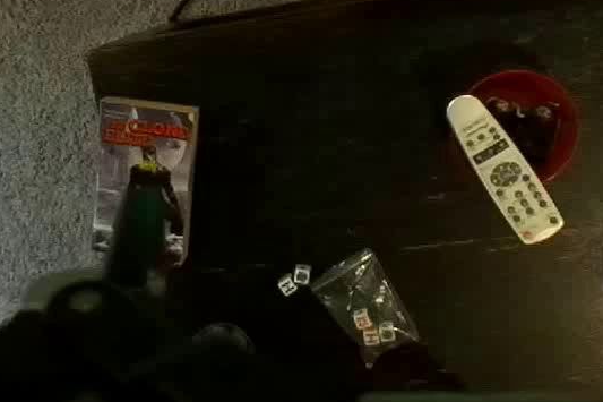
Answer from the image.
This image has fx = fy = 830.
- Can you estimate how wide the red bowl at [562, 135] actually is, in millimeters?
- 67 millimeters
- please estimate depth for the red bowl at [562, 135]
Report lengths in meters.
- 0.79 meters
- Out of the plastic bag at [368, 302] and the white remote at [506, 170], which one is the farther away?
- The plastic bag
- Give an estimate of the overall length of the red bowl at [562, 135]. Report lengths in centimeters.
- 11 centimeters
